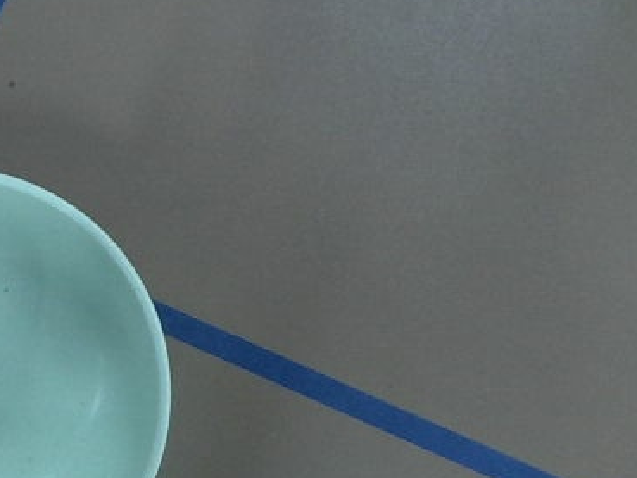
- Which is the far one, the point at (468,87) or the point at (49,220)?
= point at (468,87)
- From the camera, how far is the point at (479,287), in meters? No need to be exact. Number only.
= 0.30
- I'd like the distance from the camera to the point at (256,178). Give it in meters. No need to be exact. Number only.
= 0.29
